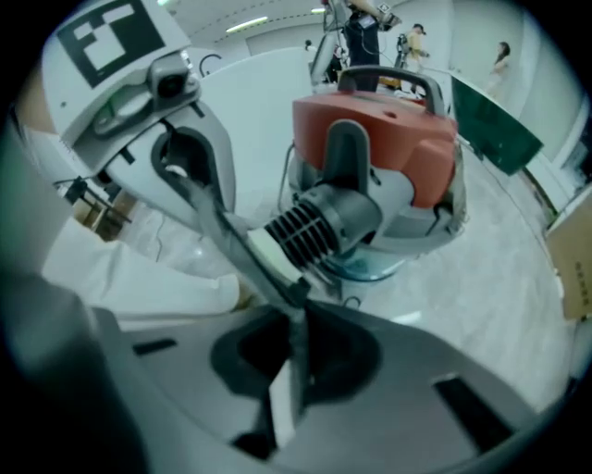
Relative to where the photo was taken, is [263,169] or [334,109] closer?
[334,109]

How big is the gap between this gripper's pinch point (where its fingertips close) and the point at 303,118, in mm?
174

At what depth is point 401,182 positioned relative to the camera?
0.101m

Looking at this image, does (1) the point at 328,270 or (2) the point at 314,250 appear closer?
(2) the point at 314,250

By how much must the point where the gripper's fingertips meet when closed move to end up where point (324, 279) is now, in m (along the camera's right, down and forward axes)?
(0.086, 0.097, 0.333)

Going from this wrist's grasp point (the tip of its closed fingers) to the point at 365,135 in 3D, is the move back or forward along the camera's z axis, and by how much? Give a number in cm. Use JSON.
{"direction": "back", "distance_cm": 3.1}

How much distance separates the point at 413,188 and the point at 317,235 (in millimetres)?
103

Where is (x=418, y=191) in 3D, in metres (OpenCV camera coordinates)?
(0.113, -0.040, 0.107)

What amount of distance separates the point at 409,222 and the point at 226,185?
0.589 ft

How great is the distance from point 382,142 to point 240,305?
519 millimetres

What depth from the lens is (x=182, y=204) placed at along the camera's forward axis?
86 millimetres

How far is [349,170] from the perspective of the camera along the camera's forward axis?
97 mm

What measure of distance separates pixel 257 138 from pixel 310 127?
53.8 centimetres

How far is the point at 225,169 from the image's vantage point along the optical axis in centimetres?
10.5

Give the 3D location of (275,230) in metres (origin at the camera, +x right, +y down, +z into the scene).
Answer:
(-0.019, -0.002, 0.104)

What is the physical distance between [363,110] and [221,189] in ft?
0.422

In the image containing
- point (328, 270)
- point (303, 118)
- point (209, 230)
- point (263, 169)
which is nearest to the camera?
point (209, 230)

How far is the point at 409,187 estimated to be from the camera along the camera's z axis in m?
0.104

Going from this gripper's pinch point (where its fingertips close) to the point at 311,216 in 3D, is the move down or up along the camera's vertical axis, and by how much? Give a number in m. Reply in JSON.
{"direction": "up", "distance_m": 0.066}

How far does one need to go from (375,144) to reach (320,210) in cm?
6.6

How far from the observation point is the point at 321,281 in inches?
17.73

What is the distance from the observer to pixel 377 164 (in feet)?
0.320

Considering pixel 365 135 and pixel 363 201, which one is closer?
pixel 365 135

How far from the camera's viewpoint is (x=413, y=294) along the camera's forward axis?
1.173 ft

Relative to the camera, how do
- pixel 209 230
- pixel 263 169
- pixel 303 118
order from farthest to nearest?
1. pixel 263 169
2. pixel 303 118
3. pixel 209 230

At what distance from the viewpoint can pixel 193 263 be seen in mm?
569

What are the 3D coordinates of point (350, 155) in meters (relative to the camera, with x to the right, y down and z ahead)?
(0.035, -0.055, 0.088)
